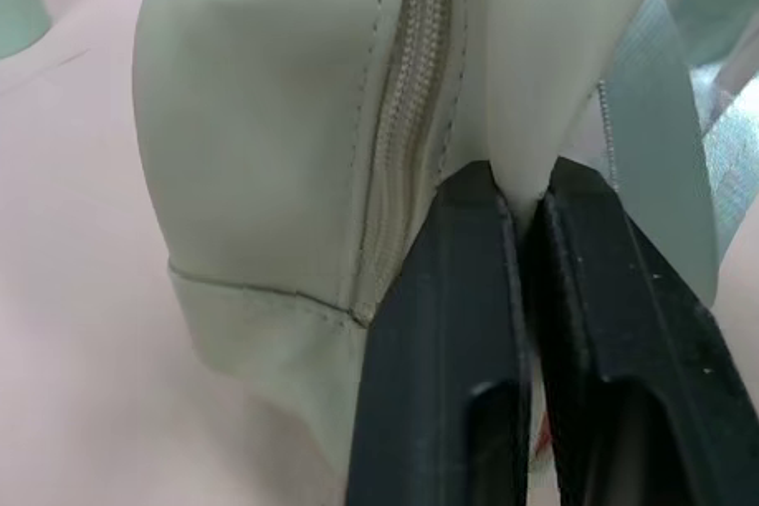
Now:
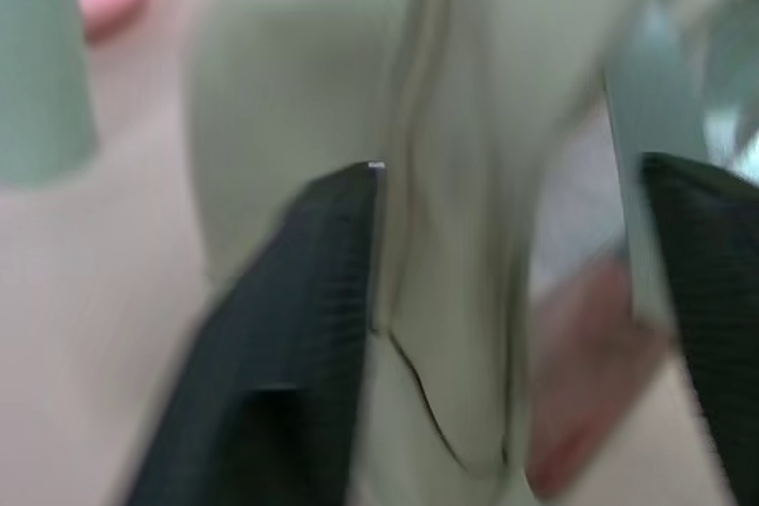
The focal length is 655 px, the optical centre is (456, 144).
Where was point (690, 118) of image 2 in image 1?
moved
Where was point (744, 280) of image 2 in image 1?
on the gripper
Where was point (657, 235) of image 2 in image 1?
on the gripper
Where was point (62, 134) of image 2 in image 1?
[13, 20]
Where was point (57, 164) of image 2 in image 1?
[14, 49]
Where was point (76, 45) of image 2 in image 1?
out of view
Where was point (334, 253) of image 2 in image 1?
on the gripper
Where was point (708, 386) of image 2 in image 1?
on the gripper
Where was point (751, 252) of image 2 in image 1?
on the gripper
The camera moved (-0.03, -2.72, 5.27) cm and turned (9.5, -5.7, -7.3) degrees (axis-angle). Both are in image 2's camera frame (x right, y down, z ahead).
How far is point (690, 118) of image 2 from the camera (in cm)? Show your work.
In image 1: it moved, so can't triangulate
Depth by eye: about 11.5 cm
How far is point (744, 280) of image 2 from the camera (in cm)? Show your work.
In image 1: it moves with the camera, so can't triangulate
Depth by eye: about 7.0 cm
